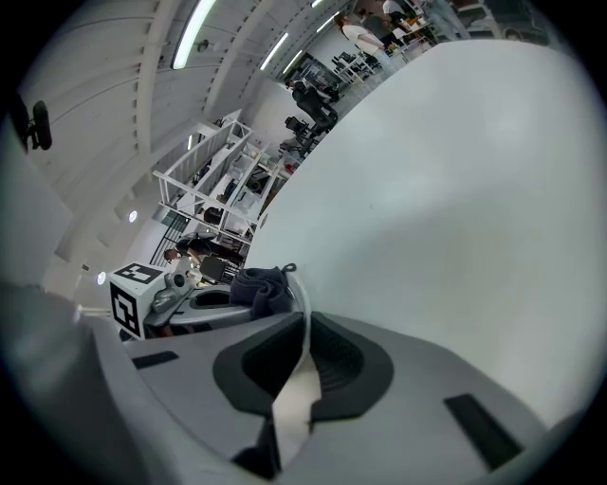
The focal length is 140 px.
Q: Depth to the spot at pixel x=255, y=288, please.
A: 0.156 meters.
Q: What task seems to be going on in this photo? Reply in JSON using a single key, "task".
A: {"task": "handling or folding cloth on a table with a gripper"}
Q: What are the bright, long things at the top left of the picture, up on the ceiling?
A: Strip lights
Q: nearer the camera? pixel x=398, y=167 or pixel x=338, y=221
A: Pixel x=398, y=167.
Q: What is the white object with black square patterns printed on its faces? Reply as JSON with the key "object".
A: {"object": "cube with fiducial markers"}
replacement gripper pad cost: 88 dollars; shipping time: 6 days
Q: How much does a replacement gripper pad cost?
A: A replacement gripper pad costs 88 dollars.
